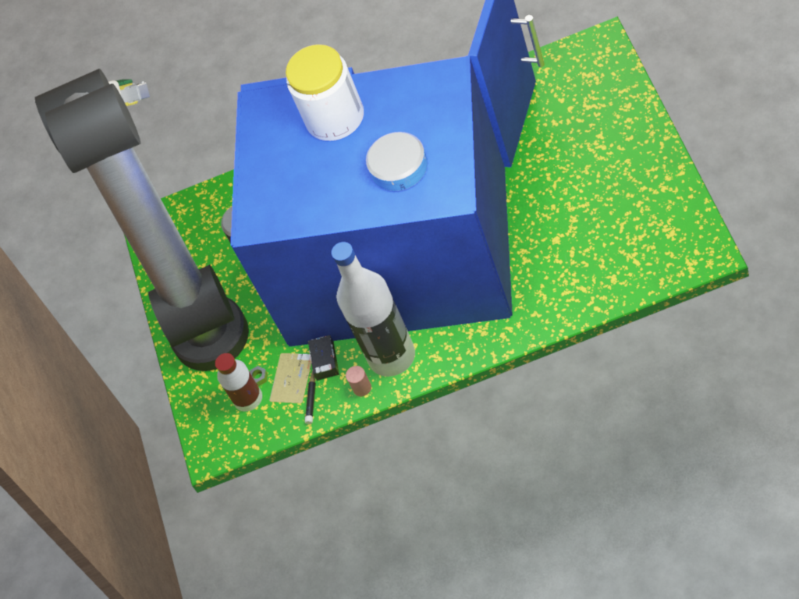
Tell me how far into the scene the box at [323, 357] sits, measured from the camera.
(A) 4.4 m (B) 1.8 m (C) 2.8 m (D) 1.1 m

C

what is distance between the can at [396, 161] and the card at [291, 378]
(A) 0.8 m (B) 0.4 m

B

Estimate the distance from the camera to the can at [396, 161].
(A) 1.3 m (B) 2.6 m

B

Taking 2 m as the threshold, is the jar at [324, 92] beyond it from the camera?
(A) Yes (B) No

A

Which of the point at [133, 305] and the card at [291, 378] is at the front, depth-wise?
(A) the point at [133, 305] (B) the card at [291, 378]

B

What distance separates the jar at [324, 92] from the box at [323, 357]?
(A) 0.4 m (B) 0.3 m

A

What's the distance from my viewpoint to the point at [365, 593]?
(A) 1.7 m (B) 3.3 m

B

